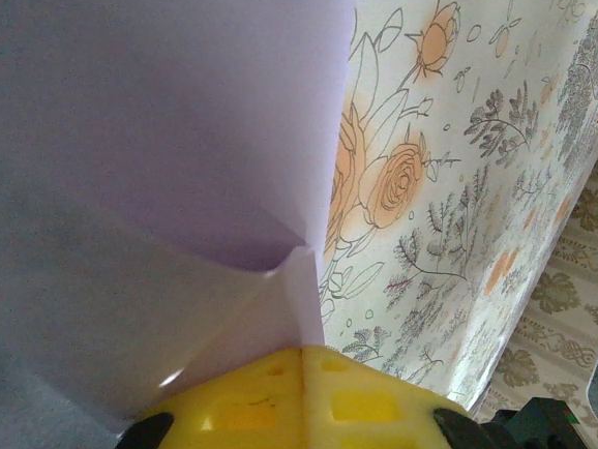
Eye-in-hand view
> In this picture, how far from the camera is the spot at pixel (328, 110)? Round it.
Approximately 8 centimeters
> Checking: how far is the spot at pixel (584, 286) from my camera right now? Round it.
Approximately 60 centimeters
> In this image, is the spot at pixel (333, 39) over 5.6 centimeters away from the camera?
Yes
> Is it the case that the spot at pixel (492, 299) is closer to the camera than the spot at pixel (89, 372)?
No
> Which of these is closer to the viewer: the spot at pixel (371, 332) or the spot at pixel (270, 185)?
The spot at pixel (270, 185)
